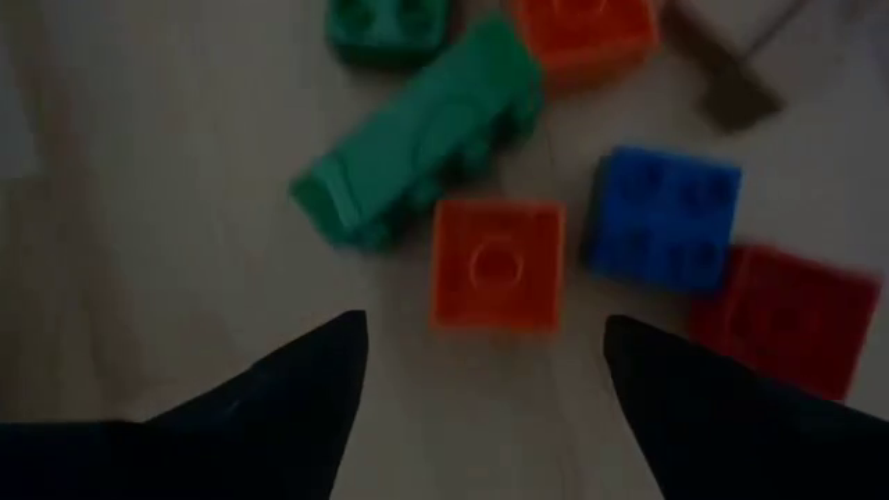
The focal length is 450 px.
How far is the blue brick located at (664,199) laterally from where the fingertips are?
right: 1.7 inches

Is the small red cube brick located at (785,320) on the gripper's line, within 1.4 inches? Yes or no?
no

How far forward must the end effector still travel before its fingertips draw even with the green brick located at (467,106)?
0.6 inches

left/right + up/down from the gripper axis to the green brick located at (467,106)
left: 0.2 inches / up: 2.0 inches

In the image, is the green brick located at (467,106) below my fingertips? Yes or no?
no

